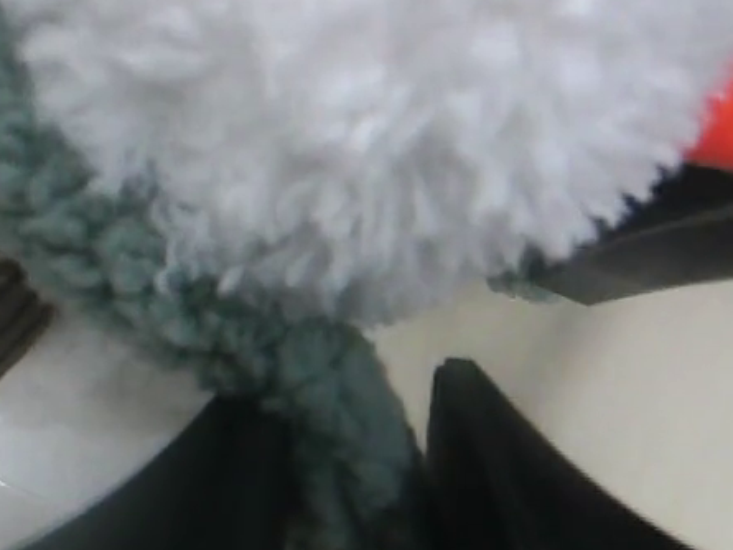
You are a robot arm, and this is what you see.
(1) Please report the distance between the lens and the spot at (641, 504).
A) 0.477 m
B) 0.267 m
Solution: B
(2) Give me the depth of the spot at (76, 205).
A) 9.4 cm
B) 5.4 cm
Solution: A
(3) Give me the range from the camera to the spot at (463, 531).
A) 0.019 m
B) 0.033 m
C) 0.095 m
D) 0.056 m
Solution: C
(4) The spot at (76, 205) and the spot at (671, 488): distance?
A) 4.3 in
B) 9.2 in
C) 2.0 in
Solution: B
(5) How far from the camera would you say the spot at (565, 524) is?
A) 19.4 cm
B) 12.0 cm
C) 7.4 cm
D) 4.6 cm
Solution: C
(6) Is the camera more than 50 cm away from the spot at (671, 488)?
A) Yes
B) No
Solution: B
